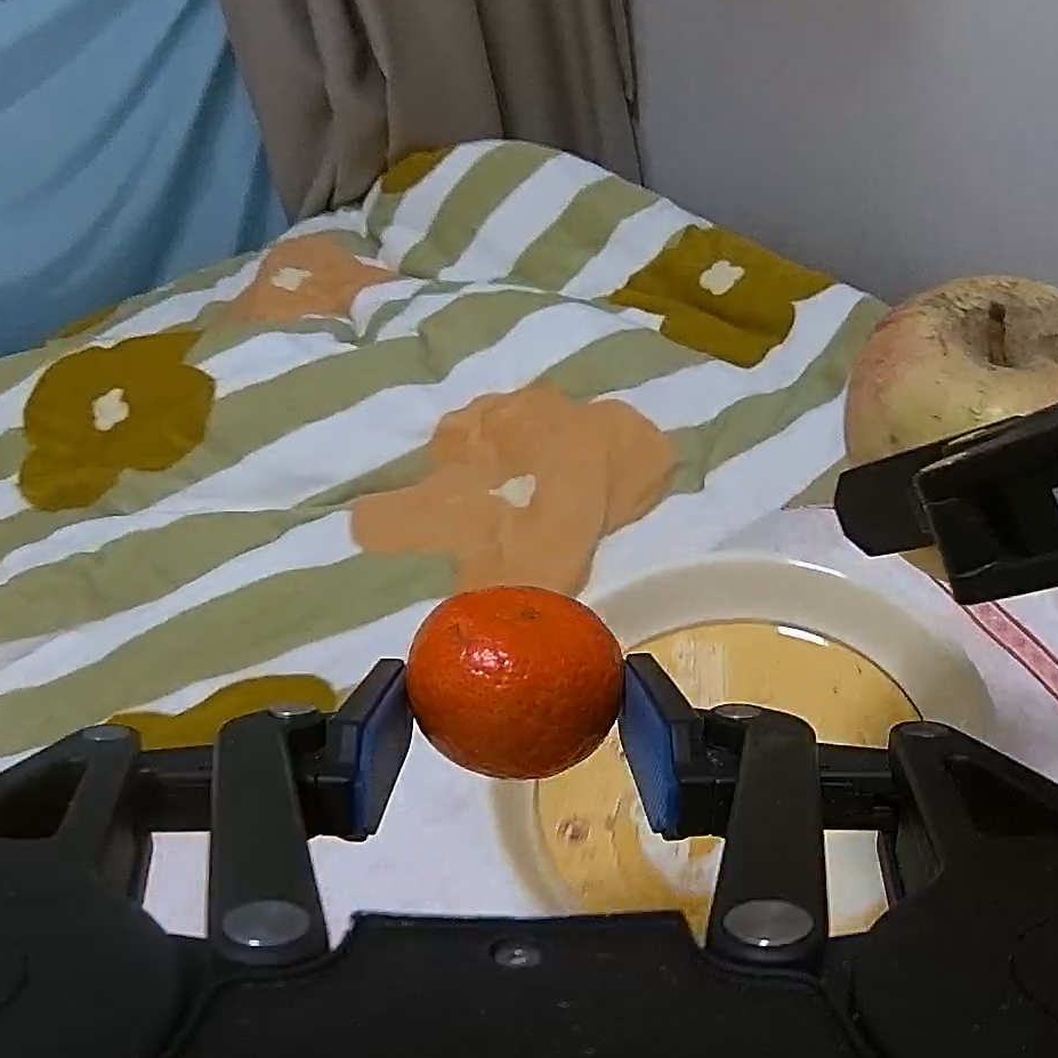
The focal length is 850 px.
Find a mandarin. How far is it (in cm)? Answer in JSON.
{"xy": [510, 673], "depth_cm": 13.1}
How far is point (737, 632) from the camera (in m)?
0.360
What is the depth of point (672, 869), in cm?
28.7
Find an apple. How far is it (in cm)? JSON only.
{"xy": [979, 349], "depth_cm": 15.0}
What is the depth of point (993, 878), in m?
0.061
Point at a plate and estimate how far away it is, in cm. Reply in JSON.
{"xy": [745, 628], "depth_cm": 36.0}
